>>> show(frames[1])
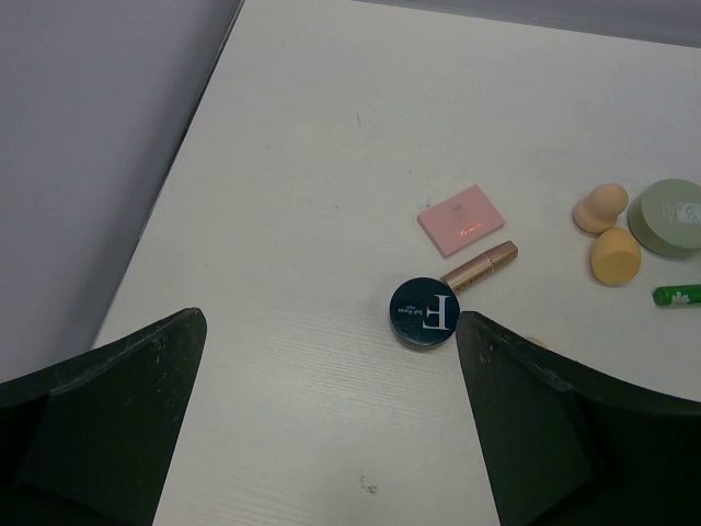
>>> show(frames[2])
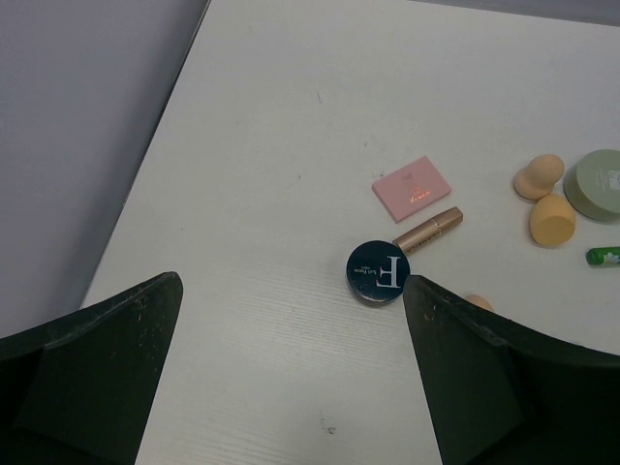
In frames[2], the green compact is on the right.
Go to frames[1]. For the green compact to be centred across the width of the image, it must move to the left.
